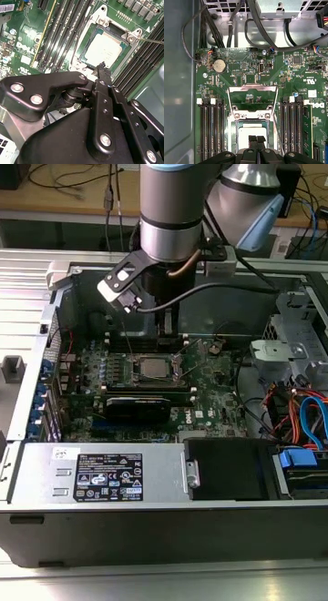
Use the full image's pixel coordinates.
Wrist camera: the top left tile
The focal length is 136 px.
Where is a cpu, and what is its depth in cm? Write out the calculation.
Location: (102, 51)
Edge pixels: (94, 66), (112, 36)
Size in the image = √((112 - 94)² + (66 - 36)²) = 35 px
Real size ≈ 4.8 cm
Depth = focal length × real size / size in the image = 136 × 4.8 / 35 = 18.7 cm
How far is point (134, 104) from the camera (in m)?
0.119
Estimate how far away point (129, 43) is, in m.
0.188
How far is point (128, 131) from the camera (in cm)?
8.1
